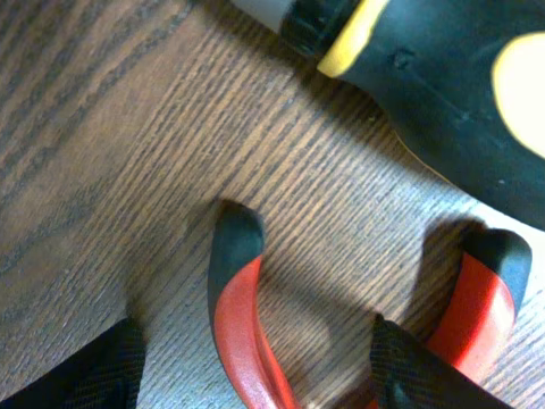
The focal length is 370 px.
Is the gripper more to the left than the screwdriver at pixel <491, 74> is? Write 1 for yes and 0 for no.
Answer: 1
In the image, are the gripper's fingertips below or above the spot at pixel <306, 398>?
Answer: above
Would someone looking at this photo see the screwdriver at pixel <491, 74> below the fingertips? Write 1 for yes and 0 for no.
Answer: 0
